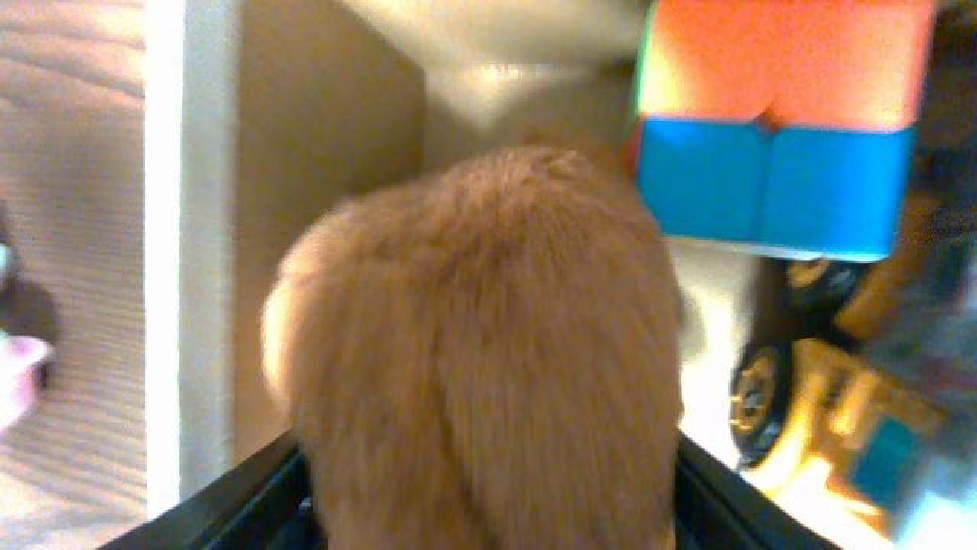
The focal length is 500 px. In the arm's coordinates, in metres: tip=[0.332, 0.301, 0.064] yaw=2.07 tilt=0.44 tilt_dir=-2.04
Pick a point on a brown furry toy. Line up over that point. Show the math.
Brown furry toy: at (475, 336)
Going straight down, the gripper lands at: (483, 454)
Gap right in the picture ≈ 0.004 m
Gap up in the picture ≈ 0.026 m
Picture right, in the arm's axes = (cos(yaw), sin(yaw)) = (cos(2.07), sin(2.07)) = (-0.479, 0.878)
Picture up, in the arm's axes = (-sin(yaw), cos(yaw)) = (-0.878, -0.479)
Move = gap right × picture right + gap up × picture up = 0.004 × (-0.479, 0.878) + 0.026 × (-0.878, -0.479) = (-0.025, -0.009) m
New position = tip + move = (0.332, 0.301) + (-0.025, -0.009) = (0.307, 0.292) m
Length of the move = √((-0.025)² + (-0.009)²) = 0.027 m
Lined up before moving (within 0.02 m)? 0.027 ≥ 0.02, so no
